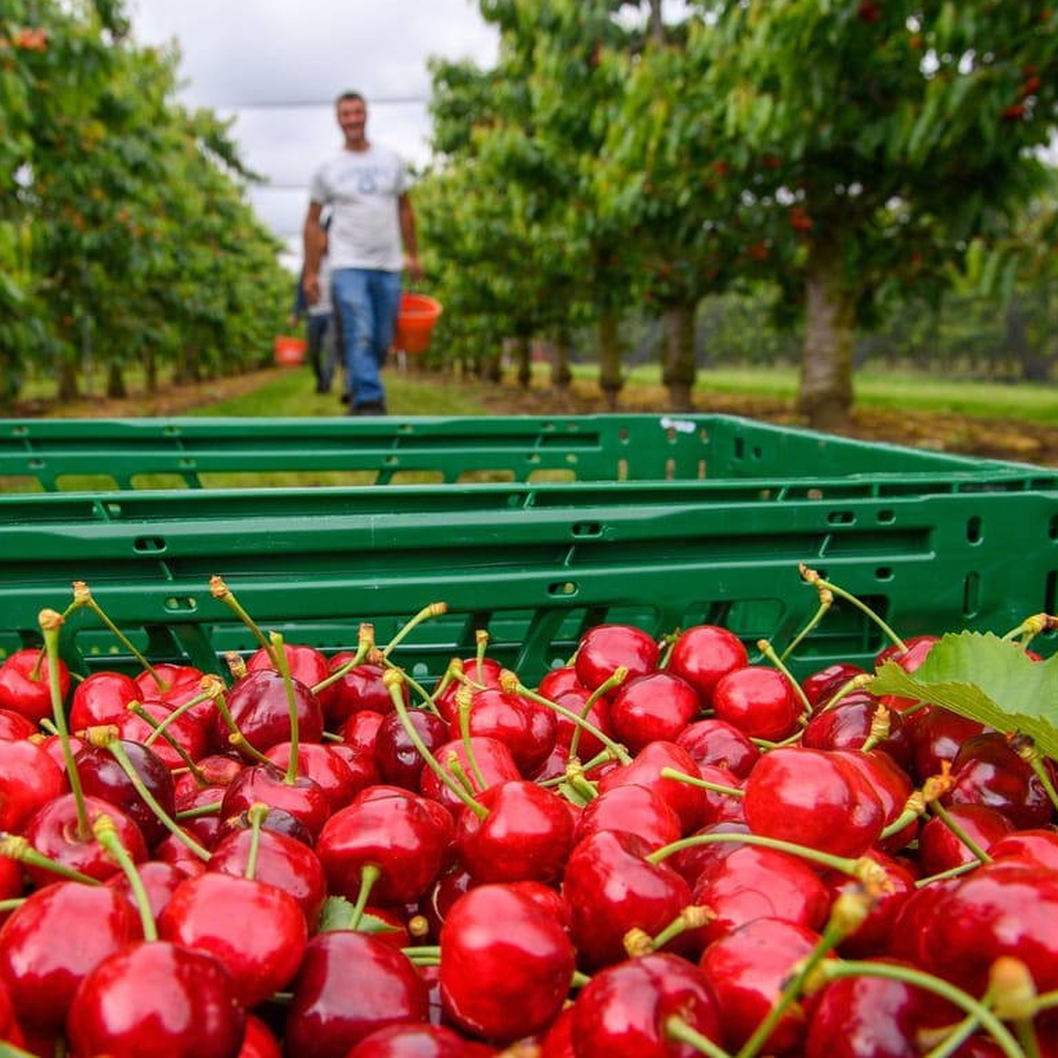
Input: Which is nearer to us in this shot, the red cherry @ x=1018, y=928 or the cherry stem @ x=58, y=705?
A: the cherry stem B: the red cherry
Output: B
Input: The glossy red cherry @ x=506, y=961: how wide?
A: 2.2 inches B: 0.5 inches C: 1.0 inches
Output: C
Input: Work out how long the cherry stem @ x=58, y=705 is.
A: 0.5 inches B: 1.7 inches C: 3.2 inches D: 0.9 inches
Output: B
